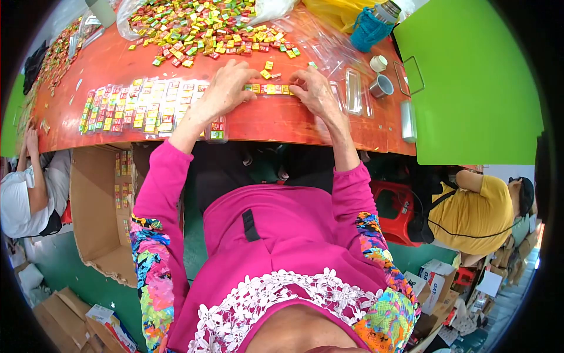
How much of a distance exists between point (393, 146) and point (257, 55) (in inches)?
17.70

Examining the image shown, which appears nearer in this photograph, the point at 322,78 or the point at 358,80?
the point at 322,78

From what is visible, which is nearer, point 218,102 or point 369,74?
point 218,102

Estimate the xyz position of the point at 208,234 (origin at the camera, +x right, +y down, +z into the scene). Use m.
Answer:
(-0.183, 0.156, 0.458)

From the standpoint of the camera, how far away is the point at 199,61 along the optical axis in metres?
0.349

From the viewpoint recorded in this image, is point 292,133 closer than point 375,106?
Yes

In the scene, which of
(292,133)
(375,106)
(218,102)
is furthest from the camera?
(375,106)

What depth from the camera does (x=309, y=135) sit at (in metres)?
0.391

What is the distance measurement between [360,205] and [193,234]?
915mm

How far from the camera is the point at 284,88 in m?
0.375

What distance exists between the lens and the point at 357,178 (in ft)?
1.097

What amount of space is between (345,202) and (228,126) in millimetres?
294

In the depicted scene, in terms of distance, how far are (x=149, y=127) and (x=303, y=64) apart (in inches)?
15.91

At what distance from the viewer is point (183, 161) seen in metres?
0.261

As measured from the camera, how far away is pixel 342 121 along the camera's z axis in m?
0.314

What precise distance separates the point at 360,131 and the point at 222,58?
395 millimetres

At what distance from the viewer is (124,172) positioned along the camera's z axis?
0.655 metres

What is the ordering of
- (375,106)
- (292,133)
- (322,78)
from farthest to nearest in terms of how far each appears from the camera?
(375,106), (292,133), (322,78)

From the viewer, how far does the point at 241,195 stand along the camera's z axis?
0.453m

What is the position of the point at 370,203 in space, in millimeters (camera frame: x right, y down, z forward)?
(206, 56, 349)

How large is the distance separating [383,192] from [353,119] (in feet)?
3.013

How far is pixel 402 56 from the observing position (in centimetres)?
43.7

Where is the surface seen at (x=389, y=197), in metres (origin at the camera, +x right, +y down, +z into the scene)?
(0.806, 0.134, 1.072)
